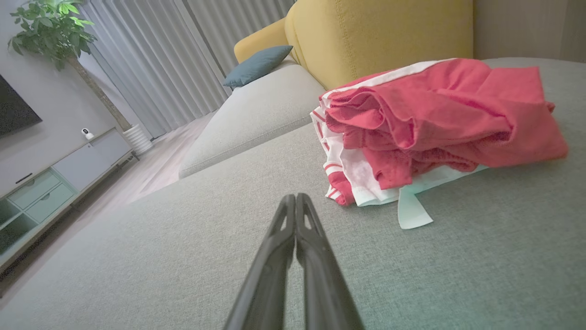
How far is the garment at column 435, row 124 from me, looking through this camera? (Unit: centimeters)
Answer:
I'd estimate 14.3 centimeters.
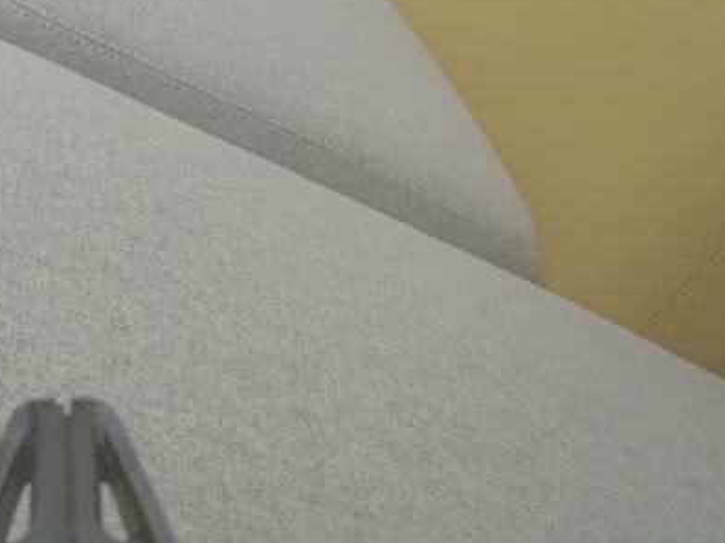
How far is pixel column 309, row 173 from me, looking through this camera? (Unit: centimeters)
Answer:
I'd estimate 70.3 centimeters.
